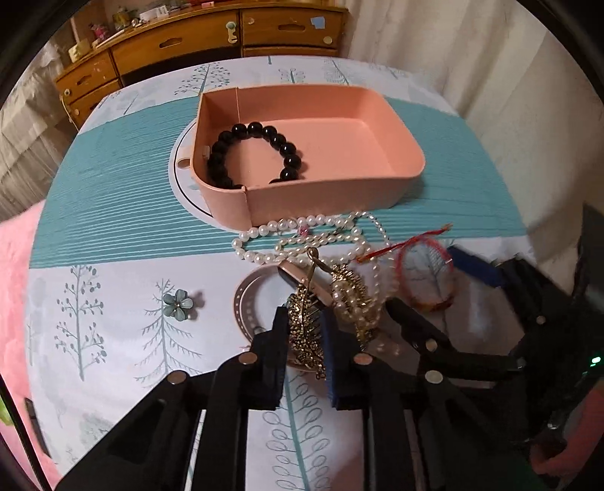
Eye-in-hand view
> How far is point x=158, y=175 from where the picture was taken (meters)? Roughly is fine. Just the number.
0.18
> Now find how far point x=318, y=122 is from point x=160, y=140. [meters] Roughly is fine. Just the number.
0.18
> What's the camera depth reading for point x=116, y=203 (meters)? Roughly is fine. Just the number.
0.17
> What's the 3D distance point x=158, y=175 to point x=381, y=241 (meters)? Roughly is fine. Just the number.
0.21
